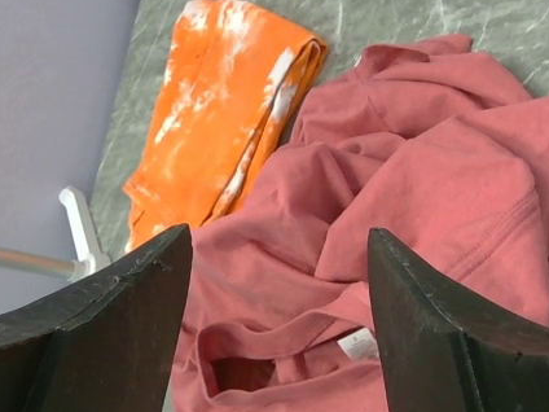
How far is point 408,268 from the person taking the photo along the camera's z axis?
0.11m

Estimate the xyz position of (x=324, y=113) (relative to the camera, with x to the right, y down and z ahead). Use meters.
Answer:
(0.044, -0.081, 0.442)

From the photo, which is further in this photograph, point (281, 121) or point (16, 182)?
point (16, 182)

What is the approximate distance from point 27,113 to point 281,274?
599 mm

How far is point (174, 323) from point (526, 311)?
0.20 metres

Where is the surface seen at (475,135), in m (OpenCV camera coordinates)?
(0.129, -0.045, 0.319)

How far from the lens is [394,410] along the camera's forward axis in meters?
0.11

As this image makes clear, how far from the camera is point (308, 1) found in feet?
1.80

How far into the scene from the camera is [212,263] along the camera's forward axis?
0.41 metres

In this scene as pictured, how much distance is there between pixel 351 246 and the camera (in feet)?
1.18

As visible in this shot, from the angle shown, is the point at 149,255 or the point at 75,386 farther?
the point at 149,255

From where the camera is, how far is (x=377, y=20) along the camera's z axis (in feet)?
1.54

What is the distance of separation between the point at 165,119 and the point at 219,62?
0.11 metres

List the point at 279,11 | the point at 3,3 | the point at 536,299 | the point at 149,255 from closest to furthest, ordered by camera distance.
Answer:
the point at 149,255 → the point at 536,299 → the point at 279,11 → the point at 3,3

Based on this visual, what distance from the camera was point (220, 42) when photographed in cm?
58.8

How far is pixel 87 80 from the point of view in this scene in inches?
34.09

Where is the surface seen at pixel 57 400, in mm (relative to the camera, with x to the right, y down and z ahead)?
(-29, 26, 71)

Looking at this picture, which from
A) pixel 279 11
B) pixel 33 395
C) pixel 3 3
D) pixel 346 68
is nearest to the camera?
pixel 33 395

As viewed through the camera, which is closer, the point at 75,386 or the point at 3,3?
the point at 75,386

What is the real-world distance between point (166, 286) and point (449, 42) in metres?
0.35

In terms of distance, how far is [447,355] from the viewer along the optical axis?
0.07 meters

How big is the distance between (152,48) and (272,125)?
38.8cm

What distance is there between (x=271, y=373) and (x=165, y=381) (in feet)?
1.05
